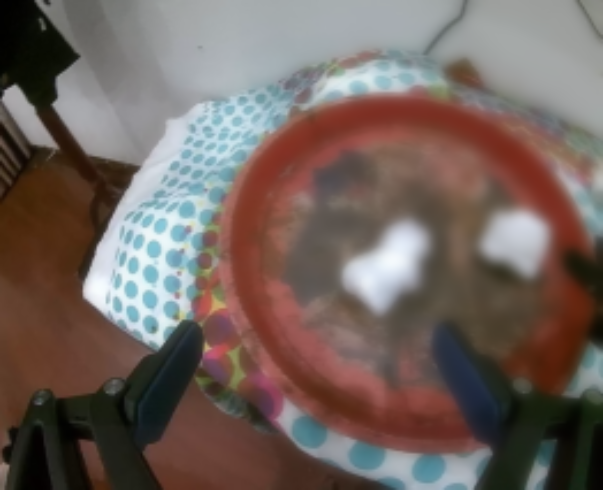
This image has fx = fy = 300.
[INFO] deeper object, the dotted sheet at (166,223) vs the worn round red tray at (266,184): the dotted sheet
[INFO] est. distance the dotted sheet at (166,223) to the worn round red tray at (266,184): 20.2 centimetres
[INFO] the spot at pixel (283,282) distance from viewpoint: 22.5 centimetres
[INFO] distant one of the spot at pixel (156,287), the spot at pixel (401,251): the spot at pixel (156,287)
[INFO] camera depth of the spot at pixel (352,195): 26.2 centimetres
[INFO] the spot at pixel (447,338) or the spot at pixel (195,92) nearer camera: the spot at pixel (447,338)
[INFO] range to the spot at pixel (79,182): 122.6 centimetres
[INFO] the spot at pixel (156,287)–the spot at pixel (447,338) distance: 37.5 centimetres
